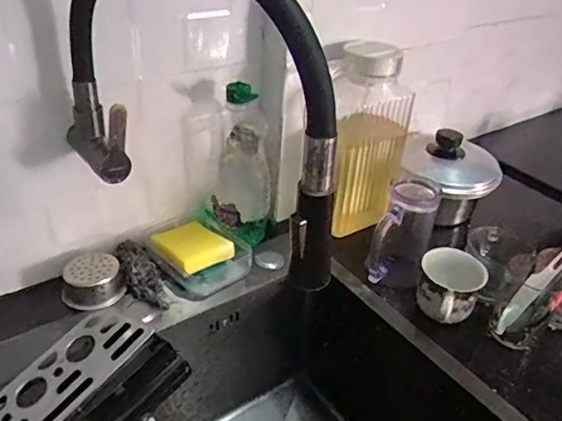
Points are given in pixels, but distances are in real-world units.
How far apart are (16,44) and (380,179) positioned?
1.544 ft

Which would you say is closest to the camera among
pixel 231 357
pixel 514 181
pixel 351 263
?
pixel 231 357

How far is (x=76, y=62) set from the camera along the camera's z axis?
512mm

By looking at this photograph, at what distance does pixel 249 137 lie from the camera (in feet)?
2.205

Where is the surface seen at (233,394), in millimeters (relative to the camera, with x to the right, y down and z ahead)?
(-65, 250, 716)

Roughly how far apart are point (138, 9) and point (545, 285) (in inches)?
21.29

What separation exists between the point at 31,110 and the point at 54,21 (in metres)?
0.092

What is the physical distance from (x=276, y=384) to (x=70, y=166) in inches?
16.01

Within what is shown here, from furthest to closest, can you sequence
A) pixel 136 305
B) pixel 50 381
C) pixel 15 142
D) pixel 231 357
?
pixel 231 357
pixel 136 305
pixel 15 142
pixel 50 381

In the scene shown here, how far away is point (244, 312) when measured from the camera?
0.668 meters

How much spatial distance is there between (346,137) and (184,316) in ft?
0.993

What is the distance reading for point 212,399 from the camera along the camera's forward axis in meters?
0.701

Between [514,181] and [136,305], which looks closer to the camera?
[136,305]

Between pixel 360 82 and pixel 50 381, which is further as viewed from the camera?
pixel 360 82

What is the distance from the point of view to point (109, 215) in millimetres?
660

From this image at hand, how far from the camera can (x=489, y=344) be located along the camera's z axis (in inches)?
23.98

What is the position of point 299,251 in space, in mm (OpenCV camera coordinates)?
(15, 32, 409)

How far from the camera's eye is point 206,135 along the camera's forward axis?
679 millimetres

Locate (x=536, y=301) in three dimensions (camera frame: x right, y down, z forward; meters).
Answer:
(0.282, 0.100, 0.579)

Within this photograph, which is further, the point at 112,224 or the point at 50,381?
the point at 112,224

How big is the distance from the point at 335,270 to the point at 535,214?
0.497 meters

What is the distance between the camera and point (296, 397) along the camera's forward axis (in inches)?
29.40

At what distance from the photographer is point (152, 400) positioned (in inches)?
21.25
